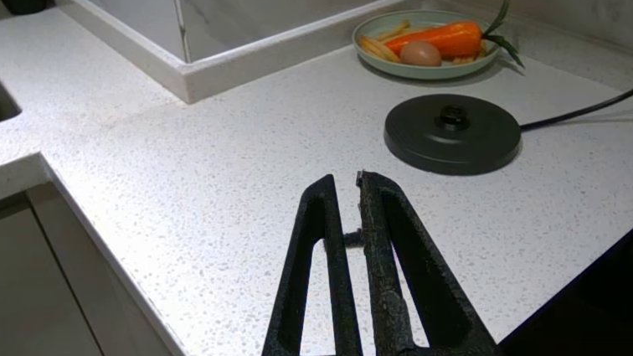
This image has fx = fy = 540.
Who is nearer to the camera, the point at (x=249, y=276) or the counter located at (x=210, y=170)? Tell me briefly.
Answer:
It looks like the point at (x=249, y=276) is nearer.
Distance of the point at (x=520, y=316) from the lens (cm)? Tell me briefly.
Answer:
It's about 39.0 cm away.
The point at (x=126, y=100) is how far from the camera (cm)? Tell me briefly.
Answer:
About 68.3 cm from the camera.
Answer this for the image: the point at (x=466, y=124) closer to the camera than the point at (x=224, y=104)?
Answer:
Yep.
If I'm looking through this camera, how far away is the point at (x=558, y=3) (cm)? Tell me briefly.
Answer:
Roughly 69.6 cm.
What's the depth of the point at (x=64, y=7) in this frame (cm)? Tell me briefly.
Answer:
Somewhere near 94.6 cm.
What is the direct line distance between the counter located at (x=210, y=170) and the point at (x=64, y=7) (cm)? Tell me briefly.
Answer:
About 58.7 cm, straight-line.
